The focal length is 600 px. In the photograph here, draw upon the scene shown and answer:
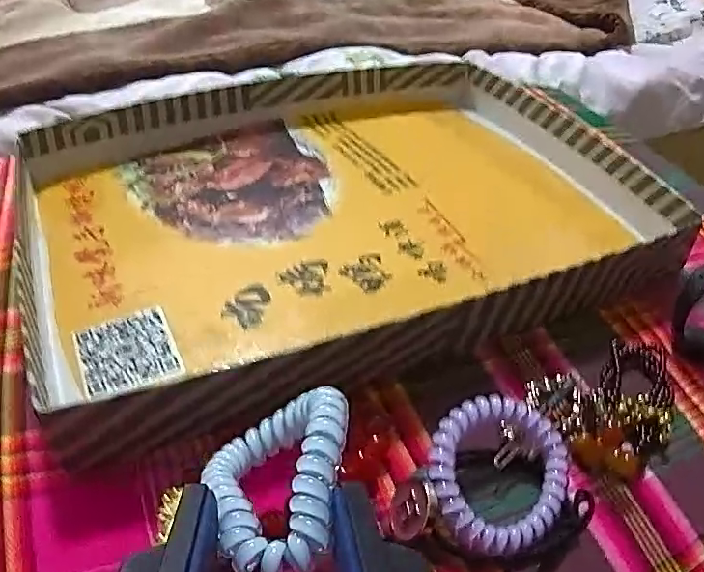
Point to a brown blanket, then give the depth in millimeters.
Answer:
(188, 17), 755 millimeters

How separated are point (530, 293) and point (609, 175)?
0.512 ft

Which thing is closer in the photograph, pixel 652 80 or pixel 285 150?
pixel 285 150

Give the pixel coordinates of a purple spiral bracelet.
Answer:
(497, 471)

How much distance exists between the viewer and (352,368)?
20.4 cm

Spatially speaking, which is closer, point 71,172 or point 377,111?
point 71,172

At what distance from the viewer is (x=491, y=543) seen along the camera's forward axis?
0.163m

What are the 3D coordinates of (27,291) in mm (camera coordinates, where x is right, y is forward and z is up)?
(-128, 211, 0)

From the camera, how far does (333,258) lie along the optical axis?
27.0 cm

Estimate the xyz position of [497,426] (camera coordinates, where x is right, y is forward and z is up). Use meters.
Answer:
(0.053, 0.206, -0.049)

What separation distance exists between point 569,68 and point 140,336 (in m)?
0.739

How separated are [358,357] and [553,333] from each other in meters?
0.100

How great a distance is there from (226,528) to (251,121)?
11.96 inches

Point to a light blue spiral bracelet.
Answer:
(280,476)

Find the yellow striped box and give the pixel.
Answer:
(333, 259)

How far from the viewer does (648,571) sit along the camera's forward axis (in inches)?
6.48

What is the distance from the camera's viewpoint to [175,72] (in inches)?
23.60

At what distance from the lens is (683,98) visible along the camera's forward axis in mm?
814

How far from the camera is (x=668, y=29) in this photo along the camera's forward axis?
99.5 cm

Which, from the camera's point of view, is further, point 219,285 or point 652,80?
point 652,80

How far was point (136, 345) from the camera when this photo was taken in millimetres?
222
